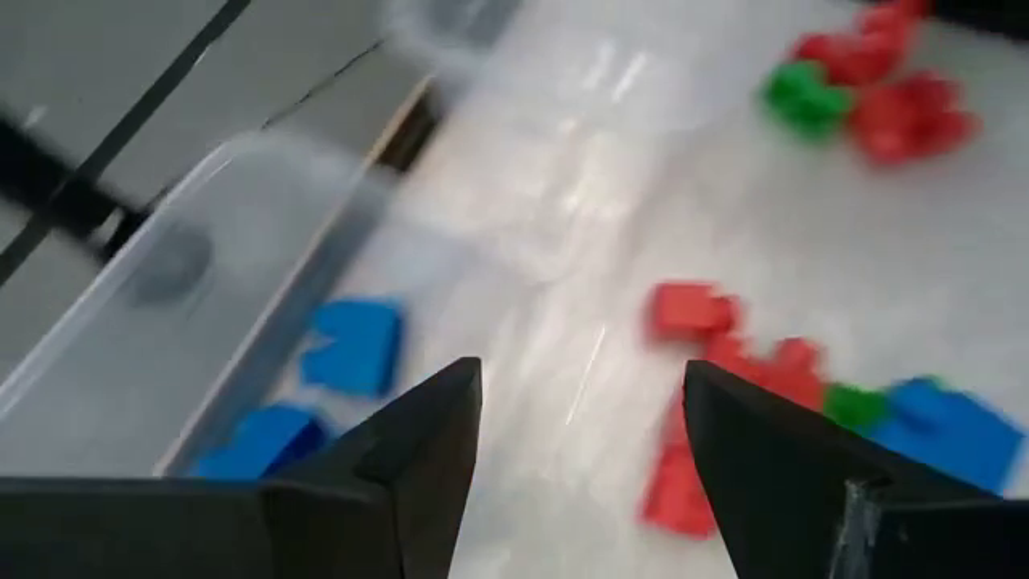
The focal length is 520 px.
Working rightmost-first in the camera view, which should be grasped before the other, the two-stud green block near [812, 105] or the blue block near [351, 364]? the two-stud green block
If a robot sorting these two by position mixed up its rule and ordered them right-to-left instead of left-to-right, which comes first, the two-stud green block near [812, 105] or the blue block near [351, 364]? the two-stud green block
